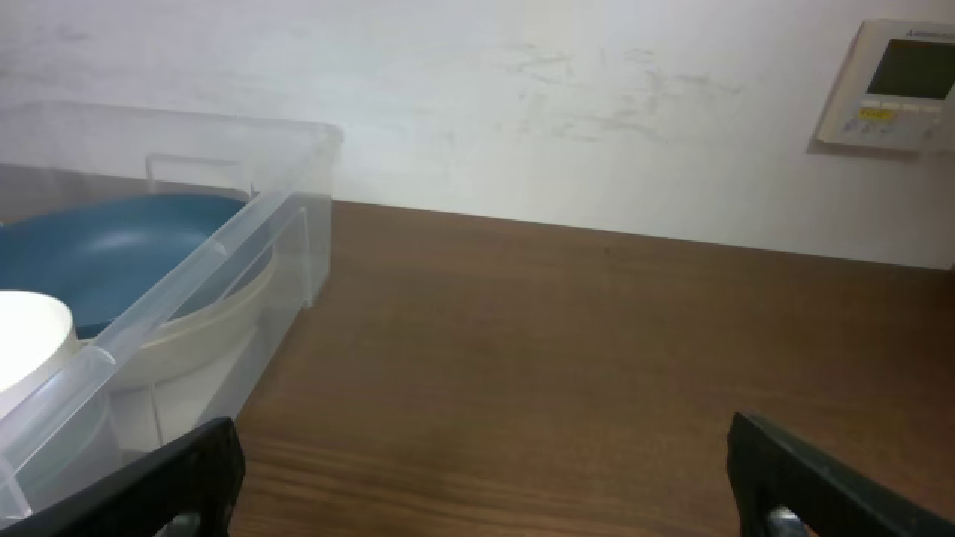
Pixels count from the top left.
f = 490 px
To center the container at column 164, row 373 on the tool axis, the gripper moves 16 centimeters to the left and 8 centimeters down.
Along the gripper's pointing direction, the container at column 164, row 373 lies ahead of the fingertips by 13 centimeters.
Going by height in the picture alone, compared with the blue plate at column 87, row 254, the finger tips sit lower.
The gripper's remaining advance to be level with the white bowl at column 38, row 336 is 7 centimeters.
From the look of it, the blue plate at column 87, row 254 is 39 centimeters from the camera.
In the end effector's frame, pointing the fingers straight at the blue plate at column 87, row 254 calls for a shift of 32 centimeters to the left and 8 centimeters down.
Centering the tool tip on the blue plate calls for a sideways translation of 32 centimeters to the left.
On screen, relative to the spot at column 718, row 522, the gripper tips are higher.
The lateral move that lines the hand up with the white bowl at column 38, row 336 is 15 centimeters to the left.
